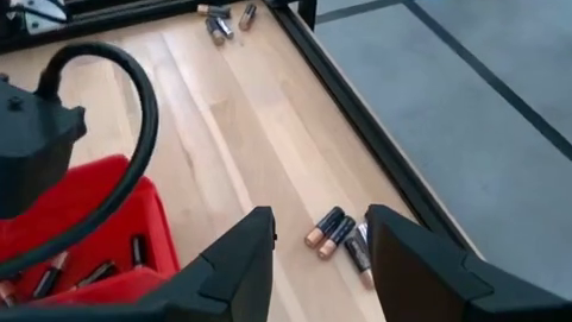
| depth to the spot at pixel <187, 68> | 50.9 centimeters |
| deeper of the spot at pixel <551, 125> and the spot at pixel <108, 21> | The spot at pixel <551, 125> |
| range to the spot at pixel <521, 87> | 175.2 centimeters |
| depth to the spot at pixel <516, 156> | 151.8 centimeters |
